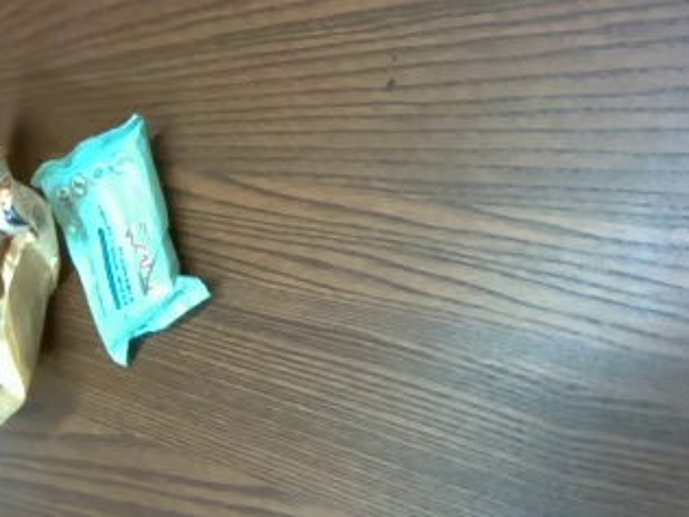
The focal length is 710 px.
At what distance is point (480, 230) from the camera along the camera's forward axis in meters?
0.35

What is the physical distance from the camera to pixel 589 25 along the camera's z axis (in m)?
0.34

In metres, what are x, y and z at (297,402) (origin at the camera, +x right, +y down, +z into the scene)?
(-0.026, 0.077, 0.375)

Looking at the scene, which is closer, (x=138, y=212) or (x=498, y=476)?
(x=498, y=476)

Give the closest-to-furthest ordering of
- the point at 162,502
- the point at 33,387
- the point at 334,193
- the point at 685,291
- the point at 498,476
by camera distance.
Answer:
the point at 685,291, the point at 498,476, the point at 334,193, the point at 162,502, the point at 33,387

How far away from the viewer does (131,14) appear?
43.8 centimetres

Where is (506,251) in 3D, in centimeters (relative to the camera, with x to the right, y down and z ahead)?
(7.4, -0.3, 34.1)

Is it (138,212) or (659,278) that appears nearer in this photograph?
(659,278)

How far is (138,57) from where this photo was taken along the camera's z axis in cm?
43.4

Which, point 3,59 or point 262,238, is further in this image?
point 3,59

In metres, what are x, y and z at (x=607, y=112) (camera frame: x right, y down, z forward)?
(0.114, -0.063, 0.329)

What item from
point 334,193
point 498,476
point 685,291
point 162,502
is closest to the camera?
point 685,291

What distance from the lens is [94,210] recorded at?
0.40 meters

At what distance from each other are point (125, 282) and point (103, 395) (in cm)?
8.4

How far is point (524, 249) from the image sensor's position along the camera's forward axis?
0.34 meters

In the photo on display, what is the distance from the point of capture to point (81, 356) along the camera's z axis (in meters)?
0.43

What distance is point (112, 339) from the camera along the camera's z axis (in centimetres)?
40.4

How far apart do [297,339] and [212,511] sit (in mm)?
113

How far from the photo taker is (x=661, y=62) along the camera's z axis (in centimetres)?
32.3

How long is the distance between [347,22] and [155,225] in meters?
0.15

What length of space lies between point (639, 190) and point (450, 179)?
0.08 m

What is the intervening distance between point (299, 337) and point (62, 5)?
0.926 ft

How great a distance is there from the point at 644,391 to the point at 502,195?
106 mm
